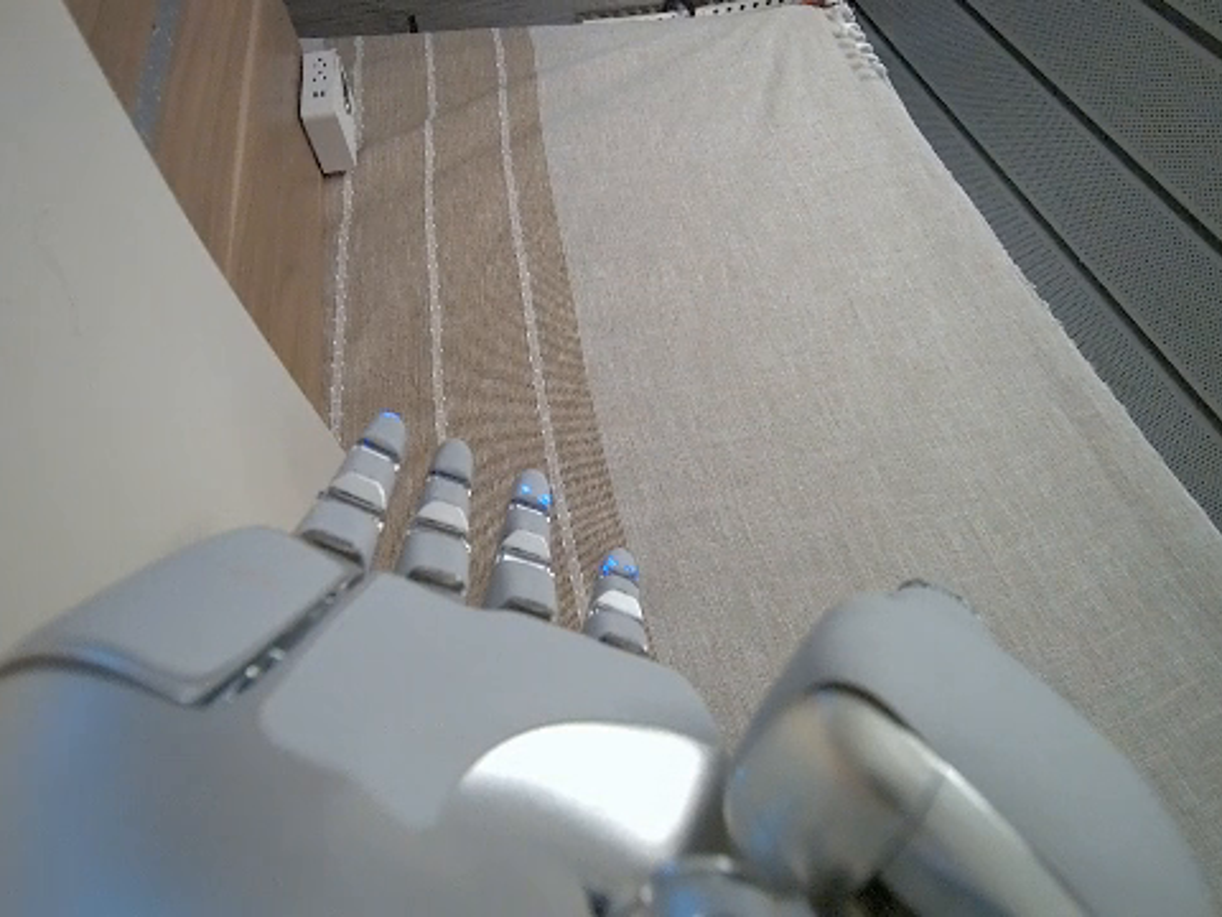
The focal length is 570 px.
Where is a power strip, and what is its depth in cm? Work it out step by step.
Pixel: (332, 108)
Endpoints: (319, 53), (334, 174)
Apparent size = √((334 - 319)² + (174 - 53)²) = 122 px
True size ≈ 15.3 cm
Distance from the camera = focal length × true size / apparent size = 570 × 15.3 / 122 = 71.5 cm
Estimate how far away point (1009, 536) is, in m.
0.53
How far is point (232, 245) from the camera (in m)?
0.45
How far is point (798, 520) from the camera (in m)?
0.54
